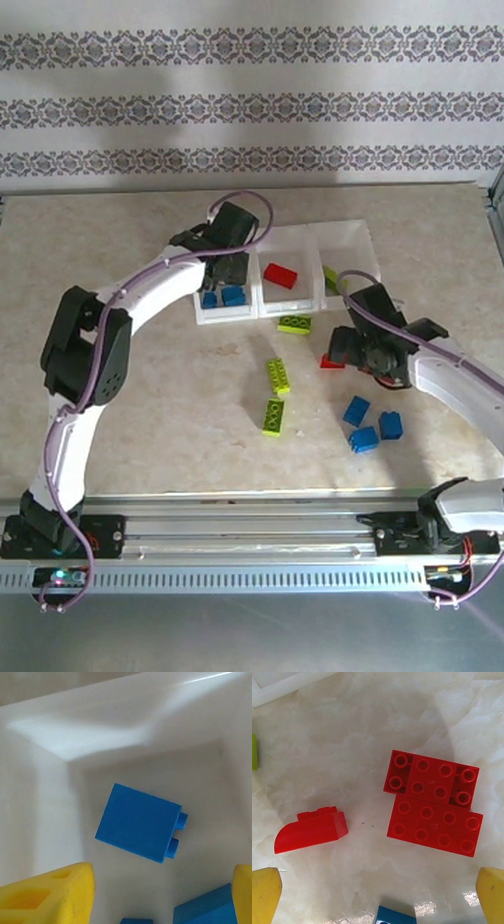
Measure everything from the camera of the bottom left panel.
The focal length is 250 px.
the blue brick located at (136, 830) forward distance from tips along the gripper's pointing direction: 4 centimetres
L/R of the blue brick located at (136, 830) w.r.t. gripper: left
